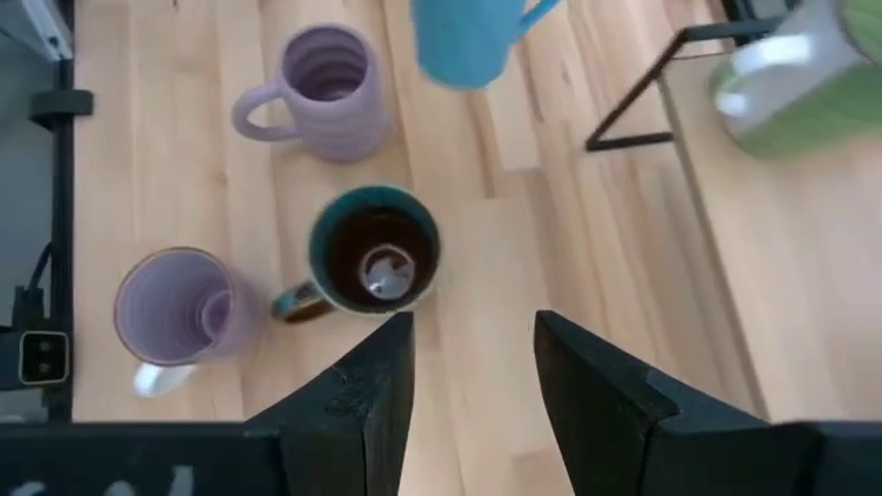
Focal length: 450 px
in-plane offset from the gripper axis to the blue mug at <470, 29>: 12 mm right / 90 mm up
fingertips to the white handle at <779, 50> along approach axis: 162 mm
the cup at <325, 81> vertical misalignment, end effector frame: 56 mm up
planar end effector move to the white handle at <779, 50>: 171 mm right / 72 mm up
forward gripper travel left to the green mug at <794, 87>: 167 mm
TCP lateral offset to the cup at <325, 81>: 114 mm left
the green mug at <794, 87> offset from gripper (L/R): 188 mm right
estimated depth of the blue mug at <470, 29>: 307 mm
